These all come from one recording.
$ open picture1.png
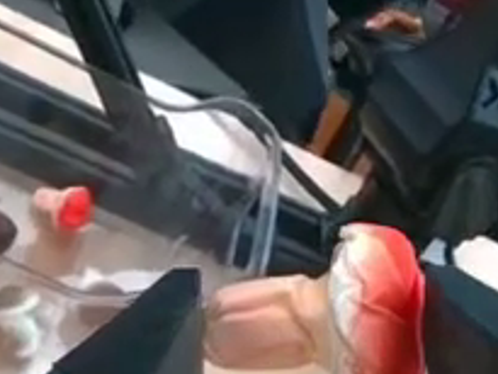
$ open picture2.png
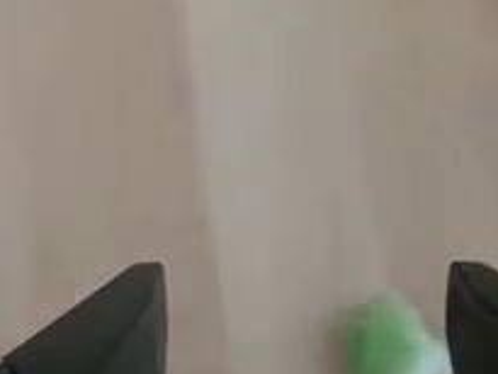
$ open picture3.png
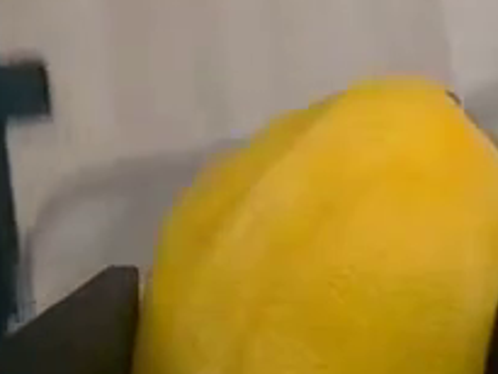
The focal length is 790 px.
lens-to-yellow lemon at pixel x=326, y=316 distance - 8.8 centimeters.
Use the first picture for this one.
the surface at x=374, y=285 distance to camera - 10.9 centimeters.
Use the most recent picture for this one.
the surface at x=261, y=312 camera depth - 8.8 centimeters.
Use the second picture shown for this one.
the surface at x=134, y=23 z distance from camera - 22.5 centimeters.
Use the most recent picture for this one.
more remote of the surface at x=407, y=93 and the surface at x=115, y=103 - The surface at x=115, y=103.
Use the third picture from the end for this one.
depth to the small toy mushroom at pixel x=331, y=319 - 11.1 centimeters.
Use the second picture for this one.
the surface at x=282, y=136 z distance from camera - 22.9 centimeters.
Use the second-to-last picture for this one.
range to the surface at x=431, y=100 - 24.7 centimeters.
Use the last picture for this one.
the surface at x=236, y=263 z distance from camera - 9.0 centimeters.
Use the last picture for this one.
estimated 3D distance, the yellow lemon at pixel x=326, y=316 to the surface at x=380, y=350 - 0.7 centimeters.
